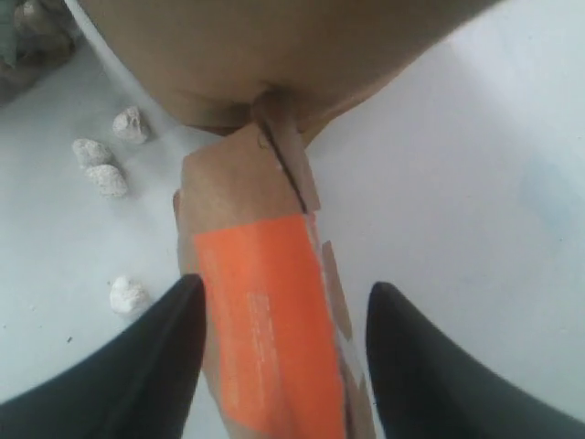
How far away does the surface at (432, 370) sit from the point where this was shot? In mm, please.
Approximately 80 mm
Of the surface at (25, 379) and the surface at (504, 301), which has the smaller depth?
The surface at (25, 379)
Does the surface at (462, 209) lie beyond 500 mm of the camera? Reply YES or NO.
NO
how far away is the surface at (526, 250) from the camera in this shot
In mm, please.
Approximately 295 mm
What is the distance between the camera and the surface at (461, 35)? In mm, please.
Approximately 311 mm
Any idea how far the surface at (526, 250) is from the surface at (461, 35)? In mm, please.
Approximately 150 mm
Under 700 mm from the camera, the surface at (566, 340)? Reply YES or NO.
YES
